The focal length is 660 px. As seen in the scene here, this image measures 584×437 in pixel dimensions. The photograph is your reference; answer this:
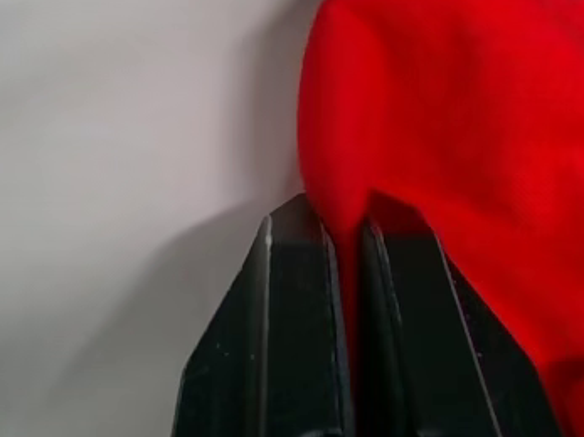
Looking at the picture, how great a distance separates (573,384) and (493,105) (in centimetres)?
4.3

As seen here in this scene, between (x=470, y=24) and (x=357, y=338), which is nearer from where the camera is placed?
(x=357, y=338)

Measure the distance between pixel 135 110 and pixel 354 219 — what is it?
1.57 inches

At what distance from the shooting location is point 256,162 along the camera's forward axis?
103 millimetres

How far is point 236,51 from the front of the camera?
0.108 meters

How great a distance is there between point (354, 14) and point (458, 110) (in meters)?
0.023

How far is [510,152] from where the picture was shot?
10.1 cm

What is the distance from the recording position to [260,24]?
0.364ft

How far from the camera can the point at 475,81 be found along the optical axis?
0.102 m

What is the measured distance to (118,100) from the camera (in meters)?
0.102

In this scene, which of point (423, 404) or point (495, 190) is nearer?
point (423, 404)

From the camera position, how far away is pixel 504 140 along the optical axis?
0.333 feet

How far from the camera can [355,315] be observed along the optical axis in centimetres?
8.1

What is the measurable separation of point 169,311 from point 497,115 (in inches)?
2.28

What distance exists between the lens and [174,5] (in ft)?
0.360

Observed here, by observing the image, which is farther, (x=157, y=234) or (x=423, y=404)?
(x=157, y=234)

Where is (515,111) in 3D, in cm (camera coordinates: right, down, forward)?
(3.5, -1.7, 10.2)

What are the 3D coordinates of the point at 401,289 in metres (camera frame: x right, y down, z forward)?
(0.011, 0.007, 0.070)

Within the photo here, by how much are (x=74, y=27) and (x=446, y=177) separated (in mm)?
64

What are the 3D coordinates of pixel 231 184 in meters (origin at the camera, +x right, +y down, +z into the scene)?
(-0.009, -0.005, 0.102)
